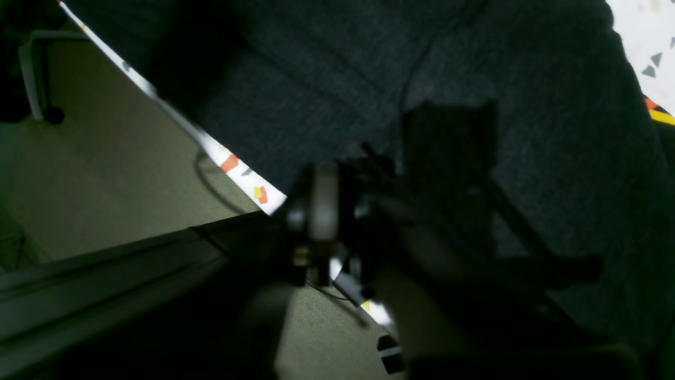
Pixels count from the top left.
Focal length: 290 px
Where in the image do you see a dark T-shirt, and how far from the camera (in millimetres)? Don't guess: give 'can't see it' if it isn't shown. <326, 79>, 188 mm
